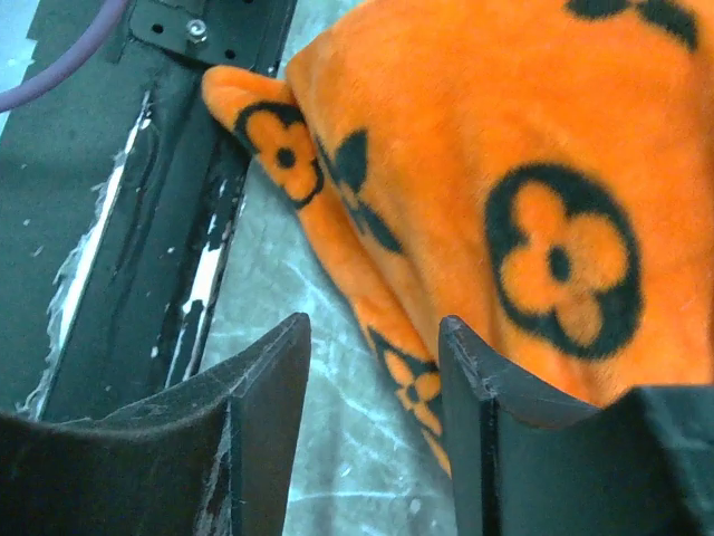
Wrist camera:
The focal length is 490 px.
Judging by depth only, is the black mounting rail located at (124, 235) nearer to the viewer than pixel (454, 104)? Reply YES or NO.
NO

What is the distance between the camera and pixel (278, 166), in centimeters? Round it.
approximately 26 centimeters

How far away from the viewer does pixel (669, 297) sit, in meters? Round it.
approximately 0.14 meters

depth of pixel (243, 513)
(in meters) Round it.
approximately 0.09 meters

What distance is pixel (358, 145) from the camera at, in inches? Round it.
approximately 7 inches

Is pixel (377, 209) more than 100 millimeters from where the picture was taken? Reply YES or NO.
YES

